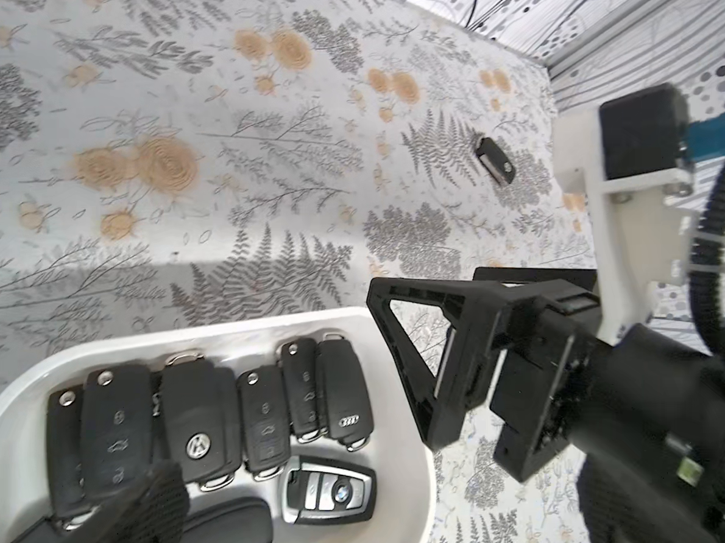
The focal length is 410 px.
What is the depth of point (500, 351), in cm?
15.8
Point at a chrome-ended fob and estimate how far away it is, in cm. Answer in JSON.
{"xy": [329, 489], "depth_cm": 29.9}
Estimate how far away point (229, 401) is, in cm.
27.6
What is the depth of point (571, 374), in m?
0.157
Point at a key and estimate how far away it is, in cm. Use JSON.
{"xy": [261, 383], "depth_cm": 29.0}
